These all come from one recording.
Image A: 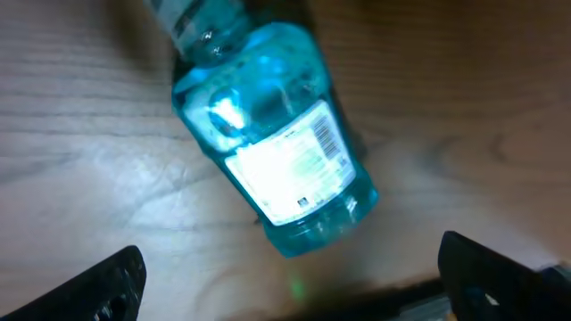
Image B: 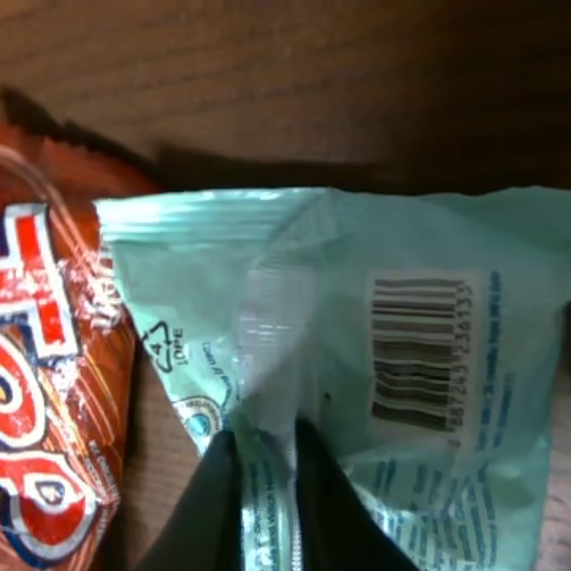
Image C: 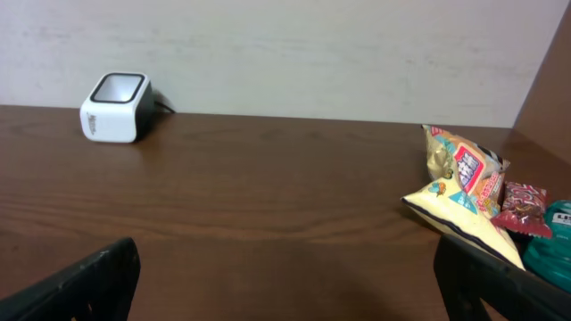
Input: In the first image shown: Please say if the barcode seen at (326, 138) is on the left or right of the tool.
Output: I'd say right.
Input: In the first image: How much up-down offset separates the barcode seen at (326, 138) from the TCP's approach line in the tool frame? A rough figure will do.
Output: That's 18 mm up, gripper frame.
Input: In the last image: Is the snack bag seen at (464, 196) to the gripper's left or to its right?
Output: The snack bag seen at (464, 196)? right.
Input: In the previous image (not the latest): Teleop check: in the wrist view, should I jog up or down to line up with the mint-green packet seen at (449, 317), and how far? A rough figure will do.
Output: Go 33 mm up.
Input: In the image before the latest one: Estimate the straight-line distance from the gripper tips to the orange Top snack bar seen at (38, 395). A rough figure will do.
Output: 53 mm away.
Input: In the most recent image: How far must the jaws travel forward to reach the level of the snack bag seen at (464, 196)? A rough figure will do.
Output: Roughly 200 mm ahead of the tips.
